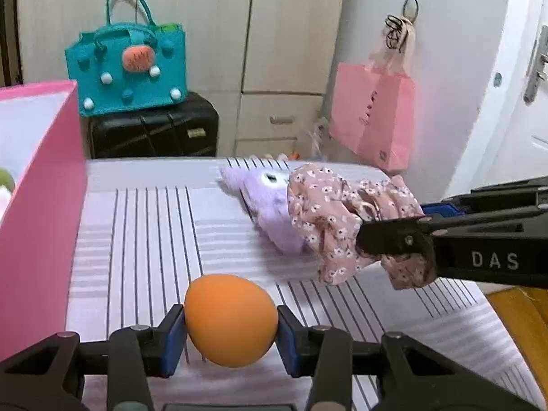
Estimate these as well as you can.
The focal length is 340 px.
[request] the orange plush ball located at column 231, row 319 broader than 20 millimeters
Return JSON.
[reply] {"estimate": true}
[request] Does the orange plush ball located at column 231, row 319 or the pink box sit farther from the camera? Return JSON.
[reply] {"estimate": "pink box"}
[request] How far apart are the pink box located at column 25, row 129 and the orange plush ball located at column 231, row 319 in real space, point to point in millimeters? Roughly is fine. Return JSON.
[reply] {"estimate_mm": 280}
